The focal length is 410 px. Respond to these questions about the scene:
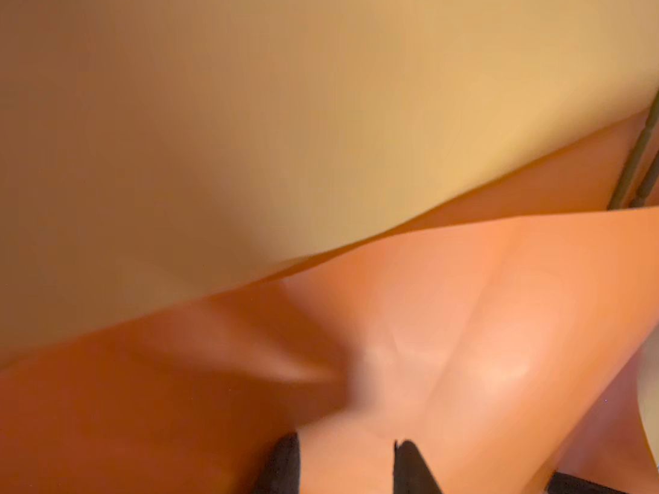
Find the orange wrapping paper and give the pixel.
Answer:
[475, 330]

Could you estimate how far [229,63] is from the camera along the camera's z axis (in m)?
0.062

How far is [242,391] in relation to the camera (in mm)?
85

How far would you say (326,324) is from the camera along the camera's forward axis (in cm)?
9.0

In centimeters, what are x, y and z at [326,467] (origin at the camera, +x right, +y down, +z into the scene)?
(-0.1, 5.3, 10.7)

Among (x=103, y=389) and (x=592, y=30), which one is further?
(x=592, y=30)

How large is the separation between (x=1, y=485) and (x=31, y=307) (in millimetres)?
29

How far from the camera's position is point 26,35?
0.162 feet

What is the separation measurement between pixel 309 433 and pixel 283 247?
47 mm

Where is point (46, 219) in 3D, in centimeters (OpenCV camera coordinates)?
(-3.9, -0.4, 5.7)

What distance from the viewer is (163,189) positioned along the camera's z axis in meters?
0.064

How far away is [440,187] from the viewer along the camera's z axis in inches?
3.59

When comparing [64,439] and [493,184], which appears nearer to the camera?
[64,439]

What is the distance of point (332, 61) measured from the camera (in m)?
0.069

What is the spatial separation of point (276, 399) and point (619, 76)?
0.397ft

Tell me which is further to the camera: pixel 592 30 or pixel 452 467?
pixel 452 467

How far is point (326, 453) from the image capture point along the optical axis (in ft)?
0.345
